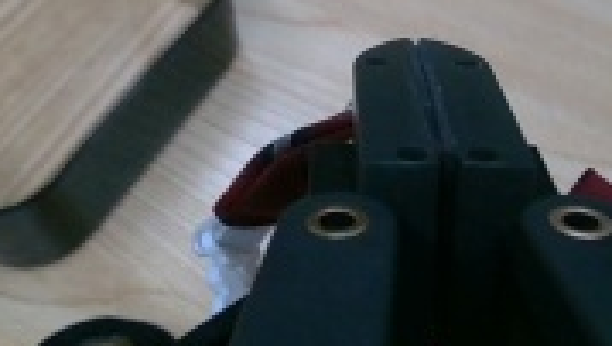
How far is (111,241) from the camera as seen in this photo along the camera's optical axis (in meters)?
0.196

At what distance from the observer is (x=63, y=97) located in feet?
0.685

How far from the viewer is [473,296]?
0.085m

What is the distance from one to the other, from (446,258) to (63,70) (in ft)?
0.517

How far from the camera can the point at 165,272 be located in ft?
0.627

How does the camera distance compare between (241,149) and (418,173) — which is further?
(241,149)

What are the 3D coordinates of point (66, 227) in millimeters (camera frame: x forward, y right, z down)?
(185, -57, 12)

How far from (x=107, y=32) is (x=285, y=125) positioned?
6.0 cm

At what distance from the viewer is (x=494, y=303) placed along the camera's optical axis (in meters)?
0.085

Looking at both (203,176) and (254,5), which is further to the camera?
(254,5)

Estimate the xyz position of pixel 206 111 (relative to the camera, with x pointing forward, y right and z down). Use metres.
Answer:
(0.214, -0.028, -0.018)

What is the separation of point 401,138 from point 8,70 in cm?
16.1

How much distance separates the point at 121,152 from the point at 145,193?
0.055 ft

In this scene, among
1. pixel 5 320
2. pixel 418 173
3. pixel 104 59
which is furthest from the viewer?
pixel 104 59

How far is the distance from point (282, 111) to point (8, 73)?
7.8 centimetres

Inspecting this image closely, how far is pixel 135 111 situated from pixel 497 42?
10.9cm

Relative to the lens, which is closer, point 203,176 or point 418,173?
point 418,173

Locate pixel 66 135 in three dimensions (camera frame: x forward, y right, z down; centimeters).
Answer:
(20.3, -6.4, -1.1)

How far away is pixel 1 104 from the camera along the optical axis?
0.209m

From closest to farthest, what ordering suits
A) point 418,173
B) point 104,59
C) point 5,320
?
point 418,173 < point 5,320 < point 104,59

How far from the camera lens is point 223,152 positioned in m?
0.207

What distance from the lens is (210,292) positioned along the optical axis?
188 millimetres

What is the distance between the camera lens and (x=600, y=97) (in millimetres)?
209
